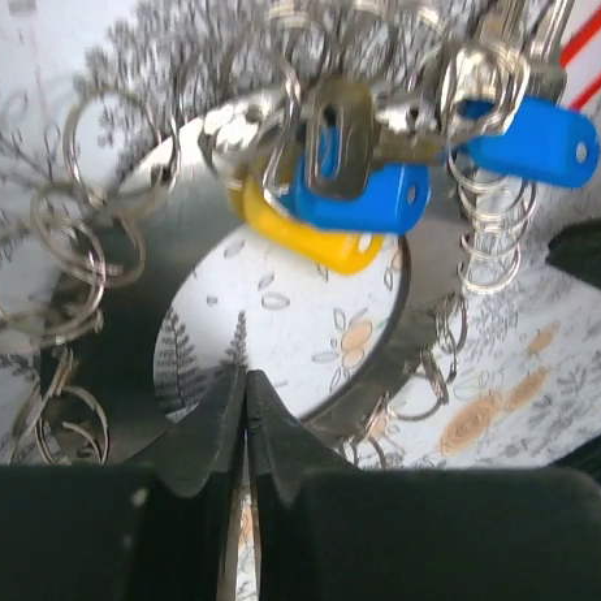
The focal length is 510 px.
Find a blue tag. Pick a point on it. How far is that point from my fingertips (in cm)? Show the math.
Where the fingertips would meet: pixel (244, 378), depth ≈ 14.9 cm
Blue tag: pixel (549, 146), depth ≈ 14.0 cm
Forward = object depth - fingertip depth = 14.0 - 14.9 = -0.9 cm
Right of the fingertips ≈ 8.5 cm
Down from the fingertips ≈ -6.5 cm
Straight-line distance = sqrt(forward^2 + right^2 + down^2) = sqrt((-0.9)^2 + 8.5^2 + (-6.5)^2) = 10.7 cm
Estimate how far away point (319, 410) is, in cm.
18.3
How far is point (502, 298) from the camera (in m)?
0.205
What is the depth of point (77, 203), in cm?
10.0
